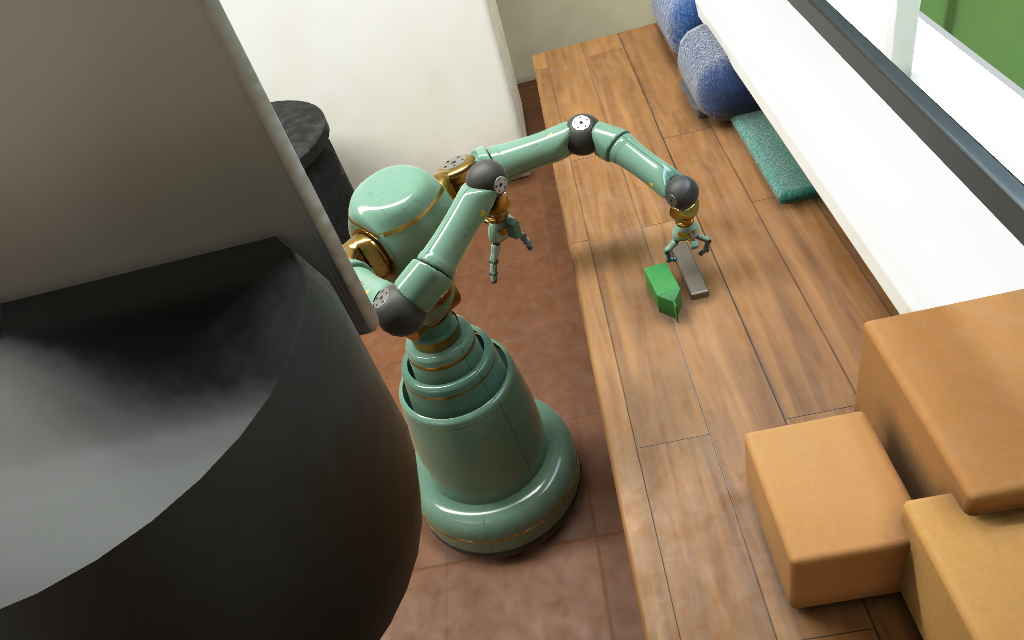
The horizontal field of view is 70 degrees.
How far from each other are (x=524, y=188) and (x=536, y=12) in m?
1.143

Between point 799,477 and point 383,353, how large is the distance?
1909 millimetres

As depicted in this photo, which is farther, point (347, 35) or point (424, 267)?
point (347, 35)

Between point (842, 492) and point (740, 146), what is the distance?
113.7cm

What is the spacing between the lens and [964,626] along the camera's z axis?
2.716ft

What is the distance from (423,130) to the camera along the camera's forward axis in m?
3.163

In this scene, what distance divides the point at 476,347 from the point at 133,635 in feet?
3.959

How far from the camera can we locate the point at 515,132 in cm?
319.5

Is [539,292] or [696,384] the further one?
[539,292]

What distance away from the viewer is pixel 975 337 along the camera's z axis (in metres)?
1.041

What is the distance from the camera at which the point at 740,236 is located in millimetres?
1652

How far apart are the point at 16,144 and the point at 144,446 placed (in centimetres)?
35.7

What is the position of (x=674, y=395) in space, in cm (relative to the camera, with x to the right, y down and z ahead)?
(30.3, 14.1, 137.5)

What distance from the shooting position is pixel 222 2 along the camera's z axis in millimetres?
2765

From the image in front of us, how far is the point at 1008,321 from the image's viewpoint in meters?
1.047

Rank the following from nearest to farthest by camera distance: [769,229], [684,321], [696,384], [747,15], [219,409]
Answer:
[219,409] → [696,384] → [684,321] → [769,229] → [747,15]

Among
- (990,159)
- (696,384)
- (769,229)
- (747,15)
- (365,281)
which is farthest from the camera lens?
(747,15)

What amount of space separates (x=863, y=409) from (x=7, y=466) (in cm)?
115.5

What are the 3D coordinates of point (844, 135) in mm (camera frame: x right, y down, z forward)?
(666, -370, 1476)

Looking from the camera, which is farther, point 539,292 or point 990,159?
point 539,292

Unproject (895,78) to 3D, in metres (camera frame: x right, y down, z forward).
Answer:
(0.643, -0.405, 1.235)

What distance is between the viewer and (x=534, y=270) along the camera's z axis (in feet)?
9.410

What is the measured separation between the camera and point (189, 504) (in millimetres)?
587
